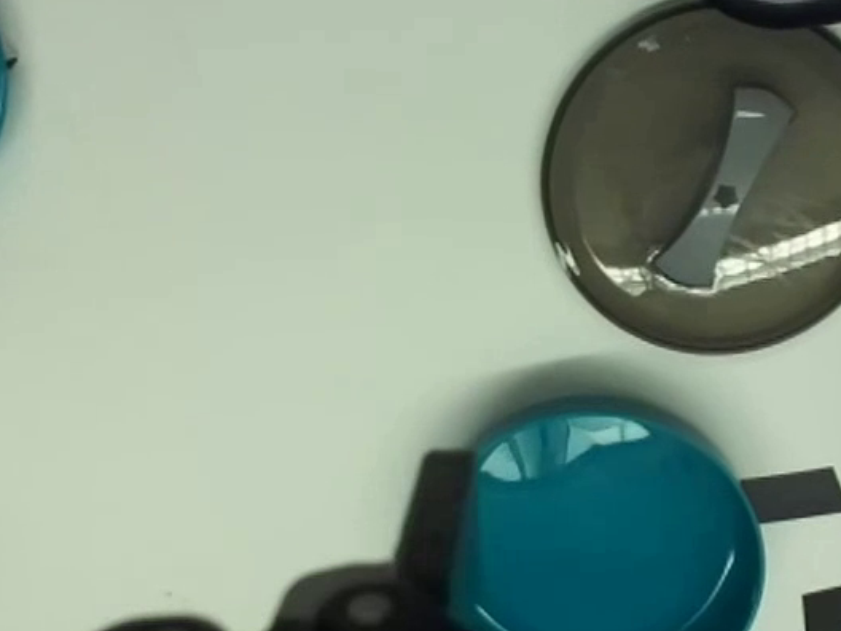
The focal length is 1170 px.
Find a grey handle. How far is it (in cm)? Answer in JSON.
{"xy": [763, 115], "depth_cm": 35.8}
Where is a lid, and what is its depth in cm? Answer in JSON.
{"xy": [720, 174], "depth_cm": 36.4}
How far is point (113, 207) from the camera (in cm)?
38.0
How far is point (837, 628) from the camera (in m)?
0.428
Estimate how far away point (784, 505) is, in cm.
41.1
